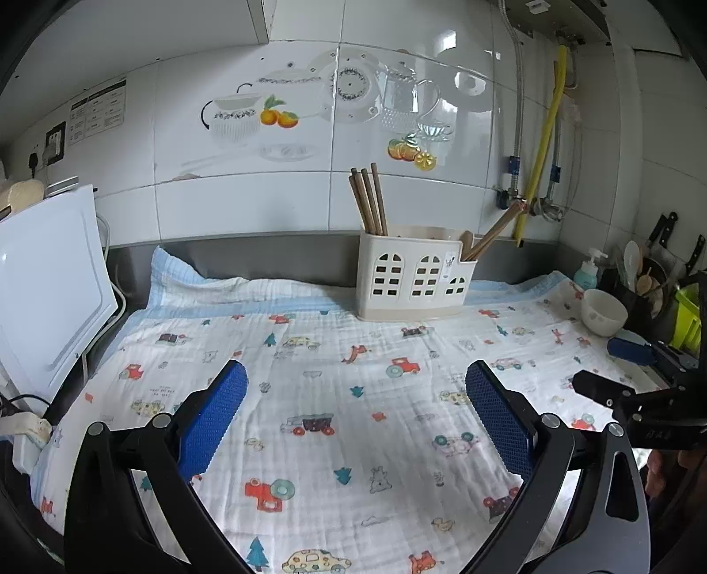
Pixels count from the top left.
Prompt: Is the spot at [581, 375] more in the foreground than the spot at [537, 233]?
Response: yes

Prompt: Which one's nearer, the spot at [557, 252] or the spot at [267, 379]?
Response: When the spot at [557, 252] and the spot at [267, 379] are compared by distance to the camera, the closer is the spot at [267, 379].

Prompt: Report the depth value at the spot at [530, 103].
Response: Looking through the camera, the spot at [530, 103] is about 17.2 inches away.

